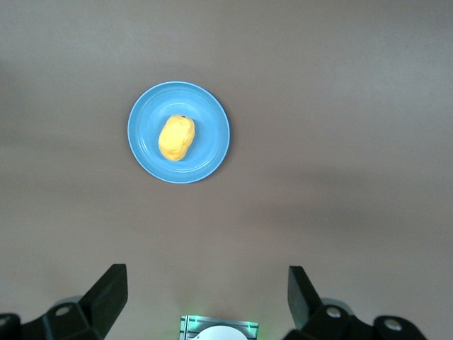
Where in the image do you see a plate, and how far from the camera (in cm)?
[212, 159], 55.3 centimetres
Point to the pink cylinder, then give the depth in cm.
No pink cylinder in this image
